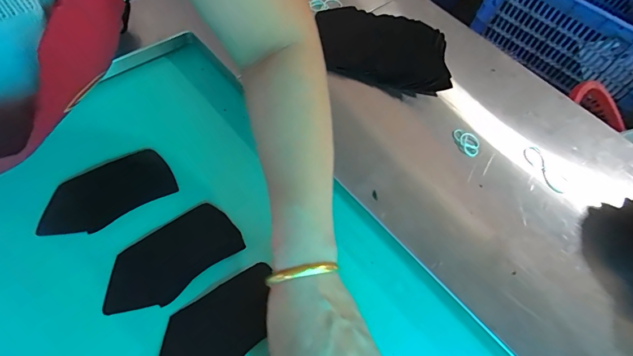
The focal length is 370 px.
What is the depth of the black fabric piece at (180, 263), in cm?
36.8
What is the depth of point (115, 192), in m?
0.39
